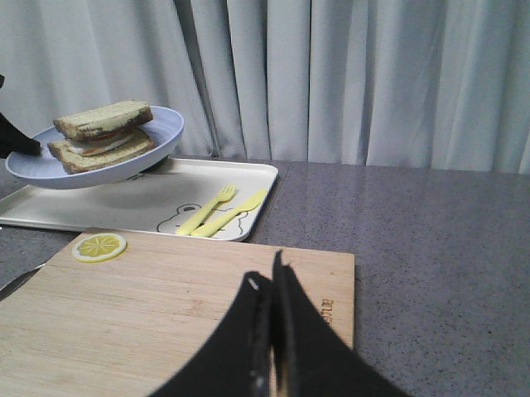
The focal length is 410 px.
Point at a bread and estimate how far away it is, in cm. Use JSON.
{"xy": [103, 120], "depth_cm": 53.7}
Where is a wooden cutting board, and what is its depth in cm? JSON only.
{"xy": [103, 328], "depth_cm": 35.3}
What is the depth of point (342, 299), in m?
0.382
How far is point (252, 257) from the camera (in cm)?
44.8
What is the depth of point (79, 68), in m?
0.806
